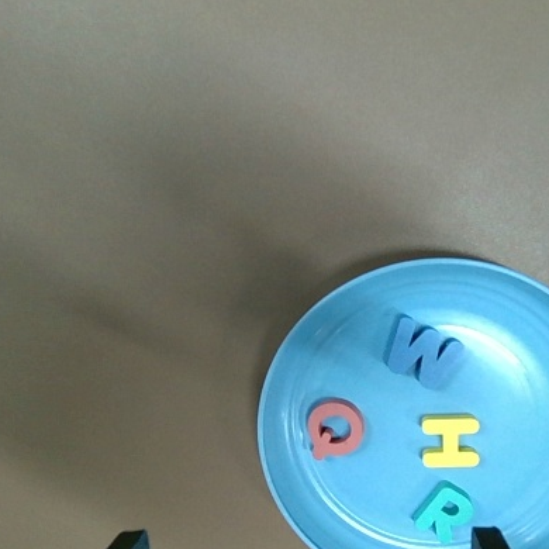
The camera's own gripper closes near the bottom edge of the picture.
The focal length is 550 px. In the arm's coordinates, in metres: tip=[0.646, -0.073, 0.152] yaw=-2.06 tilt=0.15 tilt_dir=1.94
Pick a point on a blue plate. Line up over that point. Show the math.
Blue plate: pixel (375, 483)
Where the gripper would land: (351, 382)
Error right in the picture ≈ 0.014 m
Error up in the picture ≈ -0.063 m
Picture right, in the arm's axes = (cos(yaw), sin(yaw)) = (cos(-2.06), sin(-2.06)) = (-0.470, -0.883)
Picture up, in the arm's axes = (-sin(yaw), cos(yaw)) = (0.883, -0.470)
Move = error right * picture right + error up * picture up = 0.014 * (-0.470, -0.883) + (-0.063) * (0.883, -0.470) = (-0.062, 0.017) m
Goal = tip + move = (0.646, -0.073) + (-0.062, 0.017) = (0.584, -0.056) m
Length of the move = sqrt((-0.062)^2 + 0.017^2) = 0.064 m
Lined up before the move (within 0.02 m)? 0.064 >= 0.02, so no
